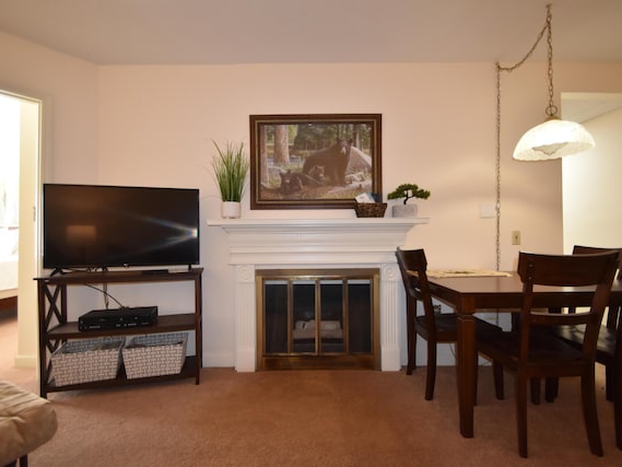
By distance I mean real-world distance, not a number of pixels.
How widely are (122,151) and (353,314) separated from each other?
86.7 inches

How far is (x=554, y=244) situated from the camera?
8.06 ft

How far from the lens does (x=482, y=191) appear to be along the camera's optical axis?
2460 millimetres

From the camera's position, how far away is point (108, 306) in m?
2.43

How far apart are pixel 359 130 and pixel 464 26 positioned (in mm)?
936

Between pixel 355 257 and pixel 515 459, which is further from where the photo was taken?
pixel 355 257

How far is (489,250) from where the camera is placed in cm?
245

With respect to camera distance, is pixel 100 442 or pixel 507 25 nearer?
pixel 100 442

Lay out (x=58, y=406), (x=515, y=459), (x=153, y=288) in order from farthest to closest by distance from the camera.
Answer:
(x=153, y=288) > (x=58, y=406) > (x=515, y=459)

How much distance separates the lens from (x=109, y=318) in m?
2.01

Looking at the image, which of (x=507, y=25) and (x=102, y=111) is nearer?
(x=507, y=25)

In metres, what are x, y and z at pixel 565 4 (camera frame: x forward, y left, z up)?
(1.82, -1.52, 1.36)

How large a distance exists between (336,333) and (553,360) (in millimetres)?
1332

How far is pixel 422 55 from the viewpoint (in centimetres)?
235

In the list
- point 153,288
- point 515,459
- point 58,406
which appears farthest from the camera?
point 153,288

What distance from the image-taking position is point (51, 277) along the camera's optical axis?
1982 mm

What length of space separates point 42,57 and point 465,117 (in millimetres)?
3192

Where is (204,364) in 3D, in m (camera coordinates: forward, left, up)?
(2.44, 0.82, -1.02)

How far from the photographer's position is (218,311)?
248 cm

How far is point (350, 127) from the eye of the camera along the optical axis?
2461mm

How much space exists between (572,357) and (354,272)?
1.30m

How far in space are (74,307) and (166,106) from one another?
1690 millimetres

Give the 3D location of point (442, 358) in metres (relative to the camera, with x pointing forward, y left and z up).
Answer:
(2.43, -1.04, -0.98)
